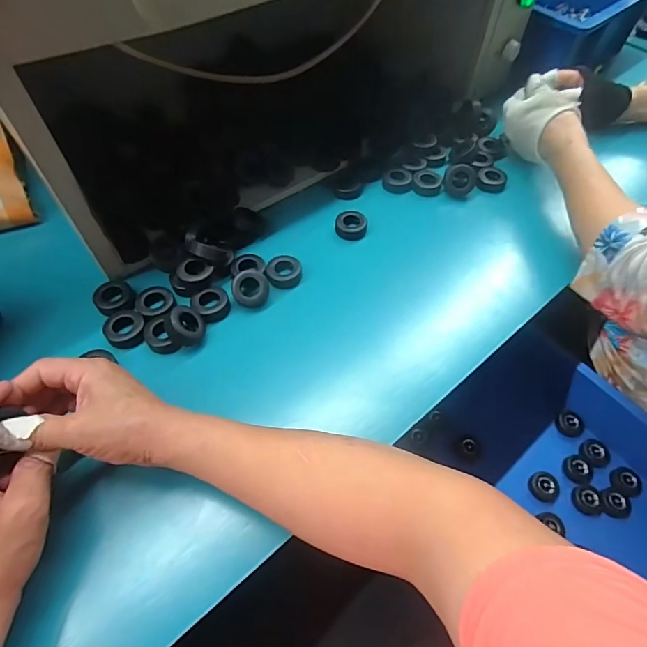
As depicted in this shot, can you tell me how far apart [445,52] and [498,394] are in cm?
48.1

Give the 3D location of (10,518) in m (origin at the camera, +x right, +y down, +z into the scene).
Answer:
(-0.195, 0.122, 0.263)

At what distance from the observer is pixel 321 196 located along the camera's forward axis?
0.54 metres

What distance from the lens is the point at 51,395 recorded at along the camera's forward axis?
1.081 ft

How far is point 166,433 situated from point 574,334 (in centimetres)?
57.7

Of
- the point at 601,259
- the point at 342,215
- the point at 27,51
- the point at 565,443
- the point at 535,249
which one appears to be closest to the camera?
the point at 27,51

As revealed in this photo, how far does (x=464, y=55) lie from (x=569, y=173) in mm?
254

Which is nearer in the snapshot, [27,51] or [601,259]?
[27,51]

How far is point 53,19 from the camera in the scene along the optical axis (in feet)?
0.96

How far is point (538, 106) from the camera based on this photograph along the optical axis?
1.694ft

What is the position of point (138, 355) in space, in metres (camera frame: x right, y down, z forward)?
(-0.176, 0.030, 0.401)

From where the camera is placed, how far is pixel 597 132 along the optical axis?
650 millimetres

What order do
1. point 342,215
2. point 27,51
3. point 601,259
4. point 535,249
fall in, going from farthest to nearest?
1. point 535,249
2. point 342,215
3. point 601,259
4. point 27,51

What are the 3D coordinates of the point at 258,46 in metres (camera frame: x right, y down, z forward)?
(-0.110, -0.467, 0.712)

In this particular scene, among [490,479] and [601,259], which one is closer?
[601,259]

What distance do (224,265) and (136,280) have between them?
9.3 centimetres

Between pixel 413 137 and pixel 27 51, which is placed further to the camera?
pixel 413 137

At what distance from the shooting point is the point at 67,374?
0.31 meters

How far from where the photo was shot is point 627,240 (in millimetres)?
394

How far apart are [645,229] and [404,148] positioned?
30.6cm

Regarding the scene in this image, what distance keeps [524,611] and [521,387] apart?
1.518 ft

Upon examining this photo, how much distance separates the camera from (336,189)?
0.55 meters

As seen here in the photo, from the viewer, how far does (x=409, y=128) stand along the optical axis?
590 mm
